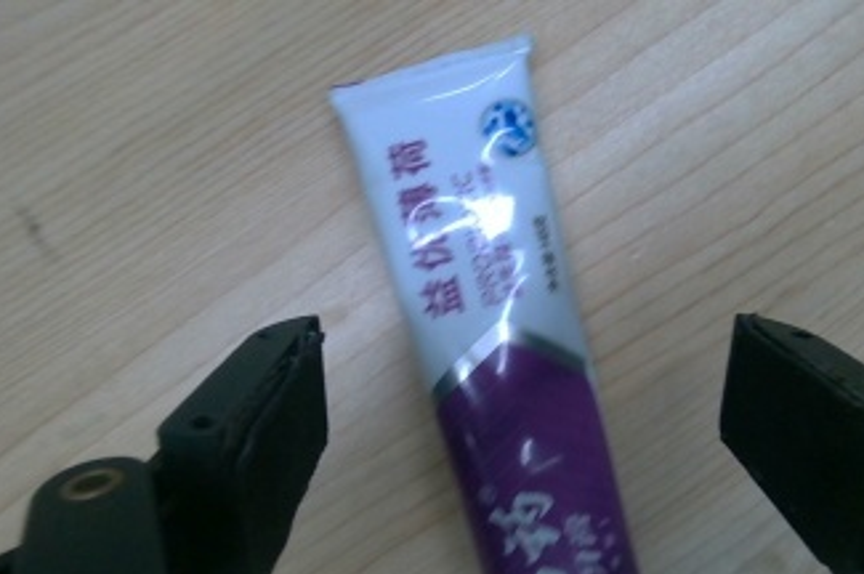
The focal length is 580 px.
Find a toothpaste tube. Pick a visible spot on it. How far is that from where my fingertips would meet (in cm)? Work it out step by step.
Where the fingertips would meet: pixel (512, 357), depth ≈ 11.4 cm
Toothpaste tube: pixel (439, 120), depth ≈ 12.2 cm
Ahead = object depth - fingertip depth = 12.2 - 11.4 = 0.8 cm
Right of the fingertips ≈ -1.5 cm
Down from the fingertips ≈ -5.0 cm
Total distance = √(ahead² + right² + down²) = √(0.8² + (-1.5)² + (-5.0)²) = 5.3 cm
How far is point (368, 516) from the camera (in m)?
0.14
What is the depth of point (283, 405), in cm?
7.7
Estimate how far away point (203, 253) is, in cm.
14.1
